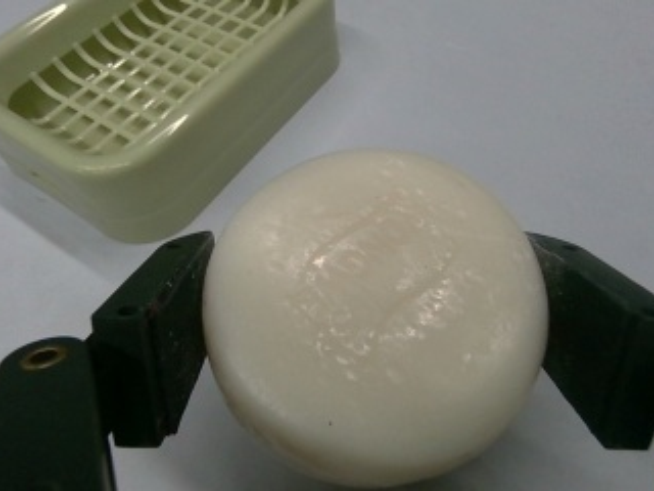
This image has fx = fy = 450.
farther object (the point at (346, 287) | the point at (5, 64)):
the point at (5, 64)
measured depth of the point at (17, 336):
130 millimetres
3D dist the point at (612, 152) to the point at (17, 336):
203 millimetres
estimated 3D distance, the point at (346, 287) to the point at (5, 64):
150 millimetres
the point at (612, 152) depth estimate:
157 millimetres
camera depth of the point at (571, 136):
161 millimetres
the point at (585, 58) observed depth:
183 millimetres
